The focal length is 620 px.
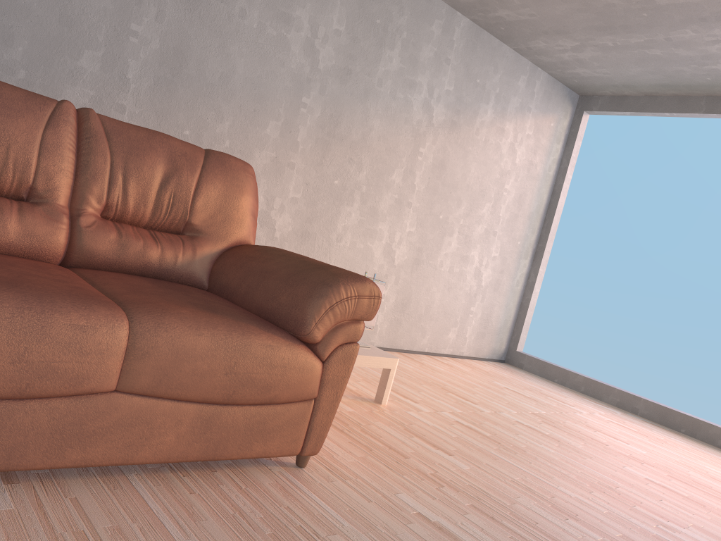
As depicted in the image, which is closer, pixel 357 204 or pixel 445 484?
pixel 445 484

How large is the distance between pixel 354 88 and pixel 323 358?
8.08ft

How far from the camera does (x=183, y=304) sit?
1.79 m

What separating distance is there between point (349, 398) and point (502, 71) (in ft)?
9.91

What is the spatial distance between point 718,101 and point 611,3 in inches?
62.3

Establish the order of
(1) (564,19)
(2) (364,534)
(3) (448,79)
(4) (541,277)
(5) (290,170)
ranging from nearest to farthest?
(2) (364,534) < (5) (290,170) < (1) (564,19) < (3) (448,79) < (4) (541,277)

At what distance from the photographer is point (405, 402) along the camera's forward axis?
3.25m

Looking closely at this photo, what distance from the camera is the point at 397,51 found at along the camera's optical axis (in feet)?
13.5

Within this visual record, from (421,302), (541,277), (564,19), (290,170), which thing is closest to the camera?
(290,170)

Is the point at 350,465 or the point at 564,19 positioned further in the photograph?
the point at 564,19

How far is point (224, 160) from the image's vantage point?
8.14 feet

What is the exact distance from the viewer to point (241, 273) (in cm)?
223

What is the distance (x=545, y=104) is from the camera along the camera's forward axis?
5245mm

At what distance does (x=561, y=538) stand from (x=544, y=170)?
3.95 metres

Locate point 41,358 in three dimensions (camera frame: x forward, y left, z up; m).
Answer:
(1.40, 0.71, -0.20)

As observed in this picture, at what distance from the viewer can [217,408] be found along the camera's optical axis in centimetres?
175

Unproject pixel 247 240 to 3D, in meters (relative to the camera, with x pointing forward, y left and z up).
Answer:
(2.52, 0.46, 0.12)

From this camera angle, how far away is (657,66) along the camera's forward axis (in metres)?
4.42

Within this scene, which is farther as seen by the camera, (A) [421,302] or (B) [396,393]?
(A) [421,302]

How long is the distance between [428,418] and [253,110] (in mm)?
1949

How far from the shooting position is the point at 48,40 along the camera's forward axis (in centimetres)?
282

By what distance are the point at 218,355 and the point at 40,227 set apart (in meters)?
0.73

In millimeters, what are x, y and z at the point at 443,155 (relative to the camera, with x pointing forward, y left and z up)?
(4601, -615, 848)
